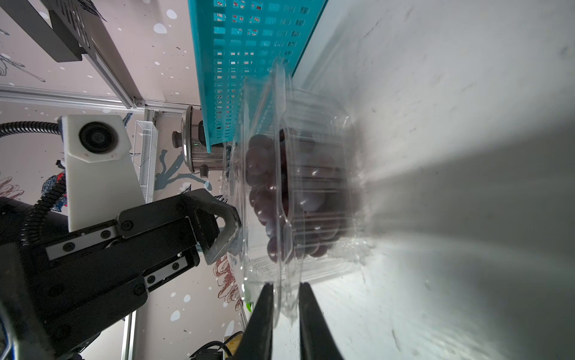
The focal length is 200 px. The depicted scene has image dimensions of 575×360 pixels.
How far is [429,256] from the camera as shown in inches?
3.46

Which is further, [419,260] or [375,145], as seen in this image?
[375,145]

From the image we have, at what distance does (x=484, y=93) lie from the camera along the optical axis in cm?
6.8

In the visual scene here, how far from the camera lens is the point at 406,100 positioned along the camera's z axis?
0.317 feet

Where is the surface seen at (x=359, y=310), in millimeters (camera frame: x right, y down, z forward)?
(48, 81, 133)

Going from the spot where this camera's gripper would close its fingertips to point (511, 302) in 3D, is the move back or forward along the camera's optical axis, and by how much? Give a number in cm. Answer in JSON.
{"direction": "back", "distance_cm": 3.2}

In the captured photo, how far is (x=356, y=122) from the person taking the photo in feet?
0.436

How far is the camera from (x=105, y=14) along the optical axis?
482mm

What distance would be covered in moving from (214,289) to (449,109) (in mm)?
902

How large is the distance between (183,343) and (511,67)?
998 millimetres

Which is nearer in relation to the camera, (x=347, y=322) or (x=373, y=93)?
(x=373, y=93)

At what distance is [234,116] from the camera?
293 millimetres

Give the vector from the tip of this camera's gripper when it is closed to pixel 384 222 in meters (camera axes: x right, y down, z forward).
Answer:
(0.054, -0.028, 0.017)

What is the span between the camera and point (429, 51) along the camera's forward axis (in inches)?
3.37

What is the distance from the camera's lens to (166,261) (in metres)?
0.182

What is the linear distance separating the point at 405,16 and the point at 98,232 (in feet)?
0.770

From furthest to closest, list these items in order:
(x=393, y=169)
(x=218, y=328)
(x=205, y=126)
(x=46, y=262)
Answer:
(x=218, y=328)
(x=205, y=126)
(x=46, y=262)
(x=393, y=169)

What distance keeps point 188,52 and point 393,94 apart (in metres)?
0.680

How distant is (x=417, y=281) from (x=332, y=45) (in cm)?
16.3

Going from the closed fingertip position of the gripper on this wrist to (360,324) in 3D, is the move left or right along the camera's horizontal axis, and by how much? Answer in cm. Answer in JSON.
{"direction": "right", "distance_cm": 4.8}

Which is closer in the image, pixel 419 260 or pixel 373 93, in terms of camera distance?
pixel 419 260

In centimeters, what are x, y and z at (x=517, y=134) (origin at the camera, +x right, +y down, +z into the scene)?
(7.0, -1.2, 6.1)

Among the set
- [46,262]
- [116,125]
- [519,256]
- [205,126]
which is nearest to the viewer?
[519,256]

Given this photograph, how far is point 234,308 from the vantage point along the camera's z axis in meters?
0.801

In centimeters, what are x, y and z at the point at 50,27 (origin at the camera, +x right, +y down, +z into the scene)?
(-39.0, -23.2, 33.3)

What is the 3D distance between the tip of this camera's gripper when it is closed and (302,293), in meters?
0.014

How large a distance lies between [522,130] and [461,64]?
30 millimetres
